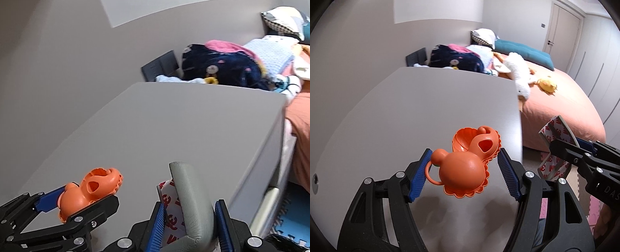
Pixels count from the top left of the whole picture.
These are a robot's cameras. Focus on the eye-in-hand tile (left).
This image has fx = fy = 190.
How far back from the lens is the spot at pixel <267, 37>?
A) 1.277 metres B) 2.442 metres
A) 1.277 metres
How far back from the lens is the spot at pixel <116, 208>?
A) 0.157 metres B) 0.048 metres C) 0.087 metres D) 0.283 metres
A) 0.157 metres
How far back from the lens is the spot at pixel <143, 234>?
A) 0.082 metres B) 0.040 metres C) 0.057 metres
A) 0.082 metres
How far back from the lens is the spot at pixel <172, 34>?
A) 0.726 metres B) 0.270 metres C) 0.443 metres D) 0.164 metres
A) 0.726 metres
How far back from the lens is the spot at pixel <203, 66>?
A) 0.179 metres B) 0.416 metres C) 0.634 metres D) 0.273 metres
C) 0.634 metres
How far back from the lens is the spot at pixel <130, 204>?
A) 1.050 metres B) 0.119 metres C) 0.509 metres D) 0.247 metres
D) 0.247 metres
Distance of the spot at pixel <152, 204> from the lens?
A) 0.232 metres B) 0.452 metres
A) 0.232 metres
